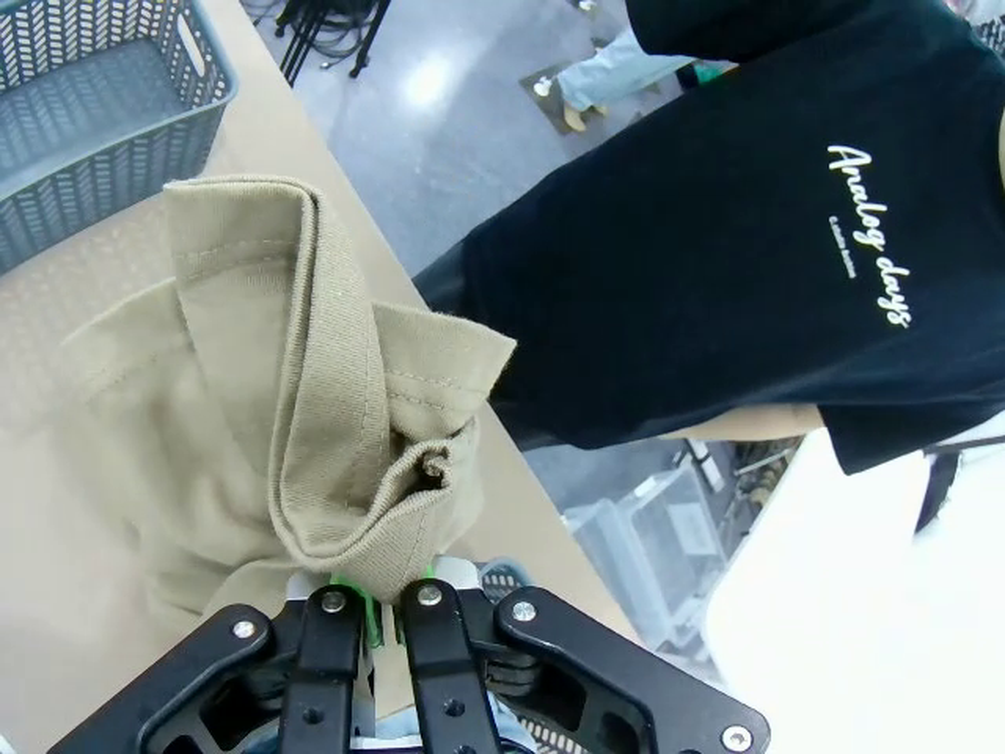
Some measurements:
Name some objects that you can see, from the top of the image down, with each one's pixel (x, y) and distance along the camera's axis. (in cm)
1. gray plastic basket: [104, 104]; 42.1 cm
2. black t-shirt: [820, 220]; 35.9 cm
3. clear plastic bin: [658, 550]; 181.7 cm

